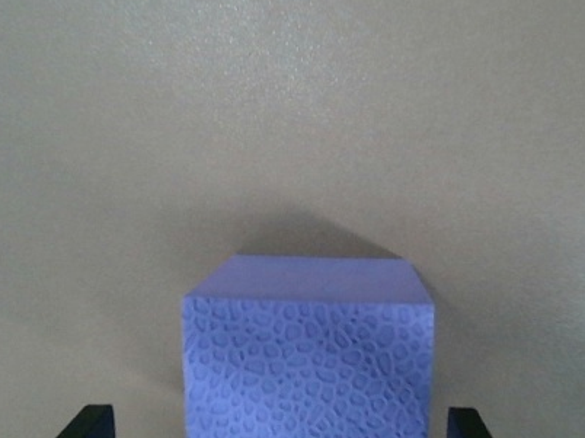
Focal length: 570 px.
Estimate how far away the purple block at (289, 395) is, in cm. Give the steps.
Physical span: about 5.9 cm
Endpoints: (186, 393), (429, 399)
Apparent span = sqrt((429 - 186)^2 + (399 - 393)^2) = 243 px
Depth = focal length * physical span / apparent span = 570 * 5.9 / 243 = 13.8 cm
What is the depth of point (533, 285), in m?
0.19
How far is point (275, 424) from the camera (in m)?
0.14
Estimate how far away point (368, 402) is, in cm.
13.6
